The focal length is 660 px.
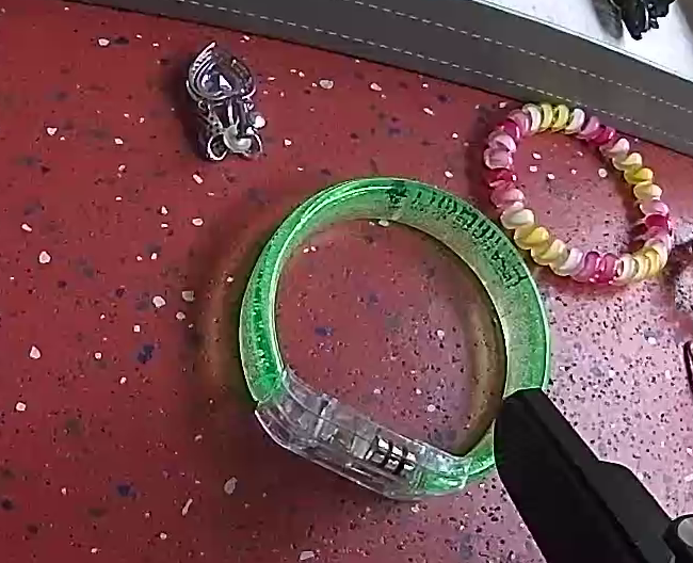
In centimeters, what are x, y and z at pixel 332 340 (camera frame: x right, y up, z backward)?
(-0.3, -1.4, -15.1)

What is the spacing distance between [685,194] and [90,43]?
210 millimetres

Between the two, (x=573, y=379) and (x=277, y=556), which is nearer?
(x=277, y=556)

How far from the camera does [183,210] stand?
0.492 feet

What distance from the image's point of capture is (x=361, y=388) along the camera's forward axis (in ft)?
0.490

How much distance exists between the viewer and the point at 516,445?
109mm

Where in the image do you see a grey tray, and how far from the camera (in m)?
(386, 19), 0.171 m

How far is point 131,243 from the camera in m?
0.142

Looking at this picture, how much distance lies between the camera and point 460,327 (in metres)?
0.165

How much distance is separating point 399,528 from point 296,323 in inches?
2.07

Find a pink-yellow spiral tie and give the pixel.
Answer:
(578, 192)

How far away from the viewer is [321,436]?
0.411 feet

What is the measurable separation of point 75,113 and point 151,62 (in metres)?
0.027

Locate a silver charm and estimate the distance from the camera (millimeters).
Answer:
(223, 101), 158 millimeters

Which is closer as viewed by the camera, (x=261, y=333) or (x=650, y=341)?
(x=261, y=333)

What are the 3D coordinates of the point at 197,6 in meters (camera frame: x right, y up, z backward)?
(-0.039, 0.075, -0.164)

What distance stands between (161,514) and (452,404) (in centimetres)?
7.2

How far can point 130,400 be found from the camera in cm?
13.0

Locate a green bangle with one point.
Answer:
(386, 328)

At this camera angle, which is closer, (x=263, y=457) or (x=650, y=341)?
(x=263, y=457)

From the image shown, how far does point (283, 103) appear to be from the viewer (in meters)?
0.172
